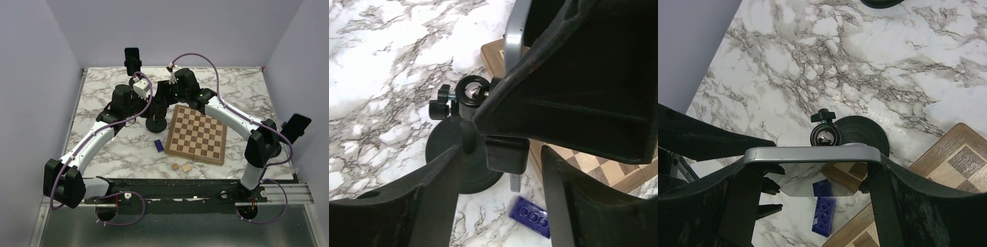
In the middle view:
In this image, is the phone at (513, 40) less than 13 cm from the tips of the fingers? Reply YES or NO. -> YES.
